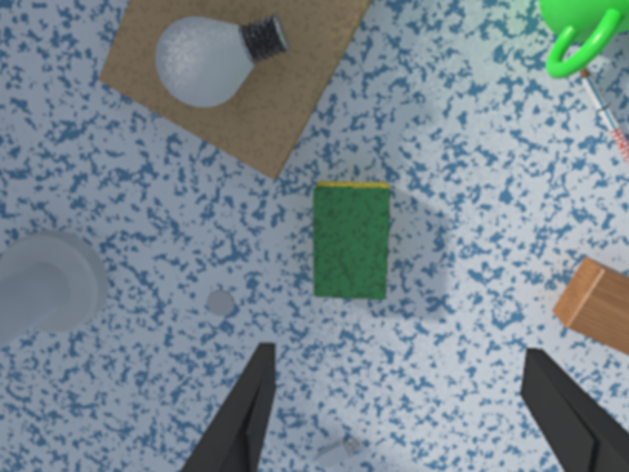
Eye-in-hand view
Relative to the camera, the coin near (220, 303) sits at a depth of 43 cm.
In this image, the depth of the bulb near (214, 56) is roughly 30 cm.
The distance between the lens and point (42, 56) is 39 cm.
Point (206, 125) and the coin near (220, 303) sit about 15 cm from each other.
Going straight from the sponge near (351, 239) to the bulb near (214, 56) covers 16 cm.
Taking the pencil near (622, 142) as the reference, point (414, 306) is farther away by 6 cm.
In this image, the depth of the block near (622, 312) is roughly 35 cm.
